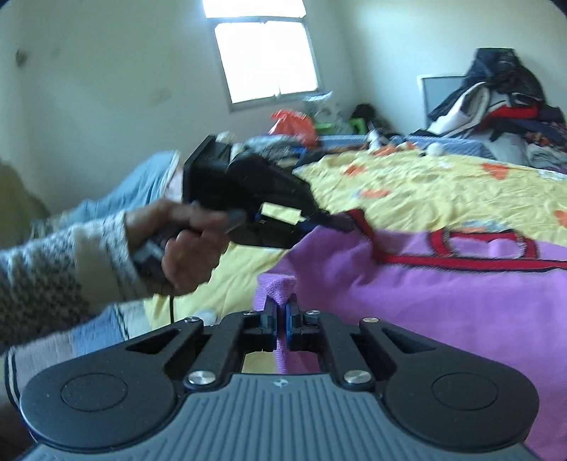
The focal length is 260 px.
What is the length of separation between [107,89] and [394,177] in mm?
2193

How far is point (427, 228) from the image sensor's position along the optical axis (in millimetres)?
356

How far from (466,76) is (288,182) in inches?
88.20

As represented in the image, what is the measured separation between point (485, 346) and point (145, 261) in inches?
11.71

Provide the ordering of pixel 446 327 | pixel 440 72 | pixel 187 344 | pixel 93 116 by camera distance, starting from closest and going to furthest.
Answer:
pixel 187 344 < pixel 446 327 < pixel 93 116 < pixel 440 72

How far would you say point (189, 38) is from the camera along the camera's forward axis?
1.745m

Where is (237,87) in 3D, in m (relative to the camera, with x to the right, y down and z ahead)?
(-0.406, -1.391, 2.131)

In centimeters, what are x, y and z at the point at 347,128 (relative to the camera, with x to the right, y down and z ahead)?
(65.5, -111.1, 246.4)

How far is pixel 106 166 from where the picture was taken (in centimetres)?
172.7

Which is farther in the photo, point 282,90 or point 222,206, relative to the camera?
point 282,90

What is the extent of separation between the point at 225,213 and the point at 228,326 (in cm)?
17.4

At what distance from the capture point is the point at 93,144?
1.613m

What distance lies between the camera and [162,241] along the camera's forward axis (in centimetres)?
22.2

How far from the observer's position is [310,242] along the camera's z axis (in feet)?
0.849

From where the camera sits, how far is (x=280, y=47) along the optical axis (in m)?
2.210

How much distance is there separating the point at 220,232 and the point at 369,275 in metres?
0.167

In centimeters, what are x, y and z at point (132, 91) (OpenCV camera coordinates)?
(-121.9, -119.8, 165.4)

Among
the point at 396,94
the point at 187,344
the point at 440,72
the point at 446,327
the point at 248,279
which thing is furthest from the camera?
the point at 396,94

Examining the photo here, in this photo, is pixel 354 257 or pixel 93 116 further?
pixel 93 116

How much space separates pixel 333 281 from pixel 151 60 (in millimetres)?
2367

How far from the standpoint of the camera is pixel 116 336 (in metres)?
0.334

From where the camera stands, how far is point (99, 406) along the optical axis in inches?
1.49

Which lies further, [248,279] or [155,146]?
[155,146]
